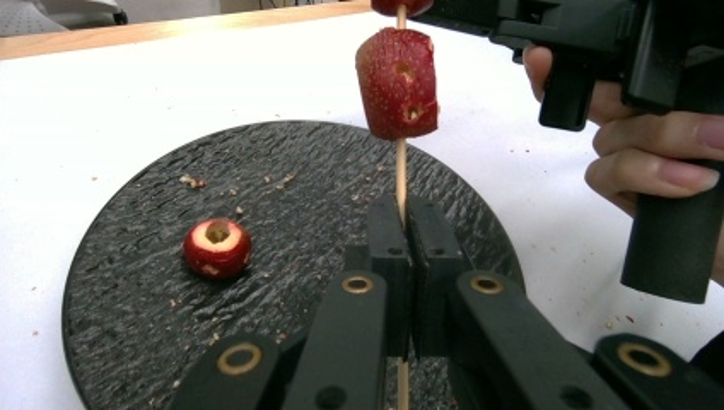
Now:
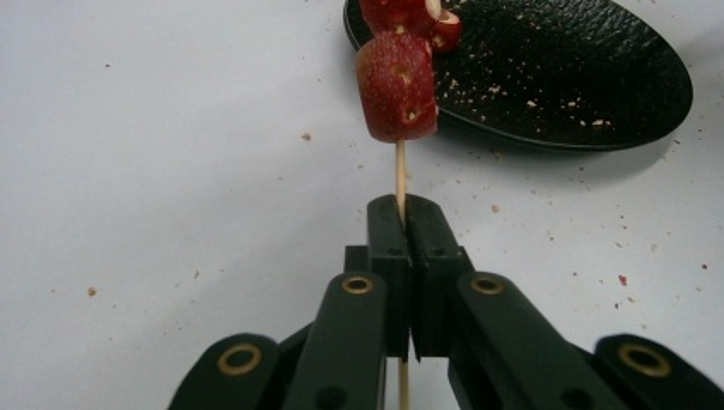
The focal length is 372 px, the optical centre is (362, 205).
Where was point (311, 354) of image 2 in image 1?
on the gripper
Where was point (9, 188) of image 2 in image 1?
out of view
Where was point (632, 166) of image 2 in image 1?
out of view
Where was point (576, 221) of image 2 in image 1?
out of view
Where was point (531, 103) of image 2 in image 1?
hidden
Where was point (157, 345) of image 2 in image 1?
out of view
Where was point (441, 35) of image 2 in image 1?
[212, 263]
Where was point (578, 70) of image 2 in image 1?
hidden
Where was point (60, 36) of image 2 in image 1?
out of view
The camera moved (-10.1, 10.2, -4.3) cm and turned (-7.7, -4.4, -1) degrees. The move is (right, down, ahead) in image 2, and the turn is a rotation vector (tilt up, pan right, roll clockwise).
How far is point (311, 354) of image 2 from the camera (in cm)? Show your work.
Match in image 1: it moves with the camera, so can't triangulate
Depth by eye ≈ 5.5 cm
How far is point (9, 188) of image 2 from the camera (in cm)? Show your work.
Match in image 1: out of view, so can't triangulate
Depth by eye ≈ 15.1 cm
